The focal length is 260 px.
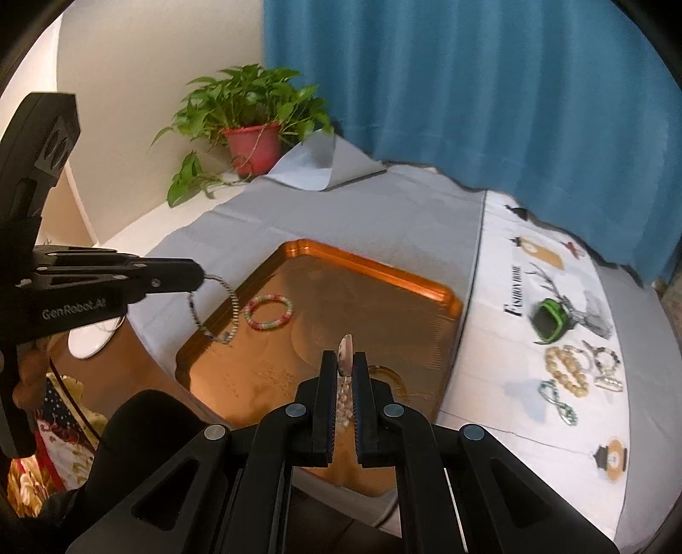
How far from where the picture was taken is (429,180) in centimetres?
59.5

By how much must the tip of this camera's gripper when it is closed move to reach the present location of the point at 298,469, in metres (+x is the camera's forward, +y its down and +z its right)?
(0.041, 0.107, -0.036)

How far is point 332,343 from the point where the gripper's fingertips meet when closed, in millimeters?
139

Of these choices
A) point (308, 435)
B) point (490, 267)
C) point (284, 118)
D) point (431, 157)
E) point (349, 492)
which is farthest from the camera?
point (431, 157)

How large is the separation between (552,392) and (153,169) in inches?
33.39

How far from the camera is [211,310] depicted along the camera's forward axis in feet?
0.957

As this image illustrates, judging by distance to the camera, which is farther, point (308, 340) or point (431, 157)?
point (431, 157)

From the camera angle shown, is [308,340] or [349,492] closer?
[349,492]

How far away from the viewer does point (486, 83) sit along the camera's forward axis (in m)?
0.366

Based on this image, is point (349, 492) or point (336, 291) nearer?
point (349, 492)

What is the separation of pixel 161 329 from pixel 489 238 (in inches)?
21.35

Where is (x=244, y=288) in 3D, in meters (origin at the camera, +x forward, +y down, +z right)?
(0.305, 0.000, -0.119)

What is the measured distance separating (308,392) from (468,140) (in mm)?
627

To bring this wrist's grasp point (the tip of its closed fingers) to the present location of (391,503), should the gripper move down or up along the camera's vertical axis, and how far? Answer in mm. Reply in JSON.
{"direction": "down", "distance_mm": 130}

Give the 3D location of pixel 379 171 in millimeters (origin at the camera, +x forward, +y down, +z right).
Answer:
(634, -305, 97)

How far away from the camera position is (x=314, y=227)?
42.7 cm

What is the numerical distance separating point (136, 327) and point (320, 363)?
10.29 inches

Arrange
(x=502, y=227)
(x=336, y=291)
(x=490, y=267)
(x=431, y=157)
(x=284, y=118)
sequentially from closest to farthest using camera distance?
(x=336, y=291) → (x=490, y=267) → (x=284, y=118) → (x=502, y=227) → (x=431, y=157)

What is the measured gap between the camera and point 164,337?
25.9cm

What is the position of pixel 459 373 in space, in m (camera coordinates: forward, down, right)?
(0.239, 0.087, 0.119)

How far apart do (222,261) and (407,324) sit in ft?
0.894

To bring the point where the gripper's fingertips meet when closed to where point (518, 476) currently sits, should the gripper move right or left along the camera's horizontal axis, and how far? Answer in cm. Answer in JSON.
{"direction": "right", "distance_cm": 4.1}

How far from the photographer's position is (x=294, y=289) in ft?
1.053

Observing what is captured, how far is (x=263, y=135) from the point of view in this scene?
0.498 metres

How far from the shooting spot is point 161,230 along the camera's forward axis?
44.1 cm

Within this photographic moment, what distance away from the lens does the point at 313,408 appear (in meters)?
0.075

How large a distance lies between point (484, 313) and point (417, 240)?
6.46 inches
